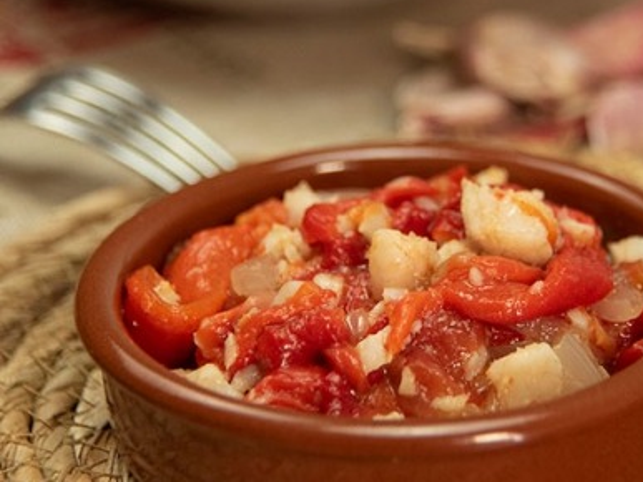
Need the closer of the fork tines and the brown glazed bowl rim seen at (x=419, y=431) to the camera.
1: the fork tines
2: the brown glazed bowl rim
Answer: 2
